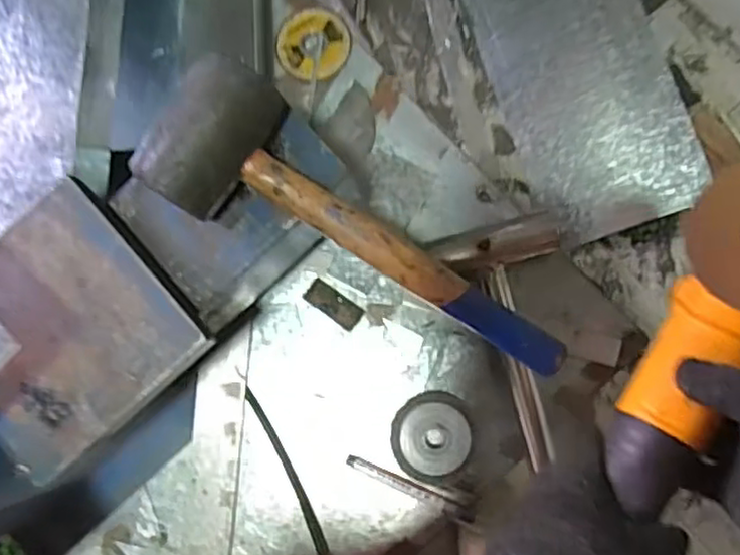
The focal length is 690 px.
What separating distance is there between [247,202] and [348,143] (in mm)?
186

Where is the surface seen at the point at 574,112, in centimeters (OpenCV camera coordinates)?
(33.4, -27.0, 114.0)

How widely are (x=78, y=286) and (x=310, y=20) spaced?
1.125 ft

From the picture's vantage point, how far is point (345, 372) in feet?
2.03

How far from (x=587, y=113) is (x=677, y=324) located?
73.8cm

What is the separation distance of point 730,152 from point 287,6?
2.737ft

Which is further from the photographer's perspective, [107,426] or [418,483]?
[418,483]

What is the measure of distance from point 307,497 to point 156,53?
1.487ft

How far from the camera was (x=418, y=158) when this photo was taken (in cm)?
63.2

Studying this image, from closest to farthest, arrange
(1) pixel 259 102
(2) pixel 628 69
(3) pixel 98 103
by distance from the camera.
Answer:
(1) pixel 259 102, (3) pixel 98 103, (2) pixel 628 69

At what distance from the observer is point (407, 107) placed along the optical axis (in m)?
0.64

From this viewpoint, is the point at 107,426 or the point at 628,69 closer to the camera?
the point at 107,426

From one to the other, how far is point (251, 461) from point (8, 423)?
0.23 metres

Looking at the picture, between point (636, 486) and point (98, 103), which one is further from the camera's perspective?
point (98, 103)

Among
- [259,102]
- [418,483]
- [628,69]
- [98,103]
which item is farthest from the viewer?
[628,69]

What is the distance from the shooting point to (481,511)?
1.951 feet

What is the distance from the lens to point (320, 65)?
0.64 m

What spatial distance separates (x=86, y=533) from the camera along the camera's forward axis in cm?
61.1

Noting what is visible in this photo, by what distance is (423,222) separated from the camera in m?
0.62

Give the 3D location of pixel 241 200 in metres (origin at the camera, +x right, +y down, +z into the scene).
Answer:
(-0.088, -0.053, 0.470)

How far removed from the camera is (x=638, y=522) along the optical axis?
451 millimetres

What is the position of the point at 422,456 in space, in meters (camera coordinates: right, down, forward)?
(0.045, 0.155, 0.598)

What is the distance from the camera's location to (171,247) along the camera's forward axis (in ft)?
1.55
